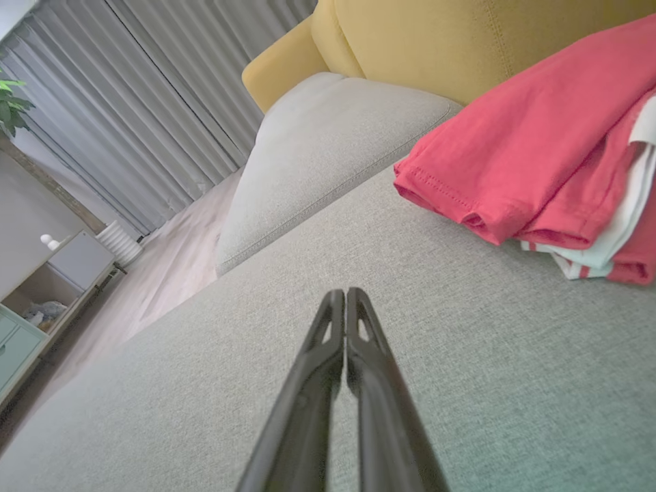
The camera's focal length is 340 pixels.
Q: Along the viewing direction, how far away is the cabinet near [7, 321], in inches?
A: 75.0 in
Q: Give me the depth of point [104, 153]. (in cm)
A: 353.2 cm
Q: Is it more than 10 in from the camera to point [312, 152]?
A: yes
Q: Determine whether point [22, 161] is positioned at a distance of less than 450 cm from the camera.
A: yes
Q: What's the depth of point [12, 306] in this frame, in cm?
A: 221.6 cm
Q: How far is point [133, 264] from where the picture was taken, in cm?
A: 312.3 cm
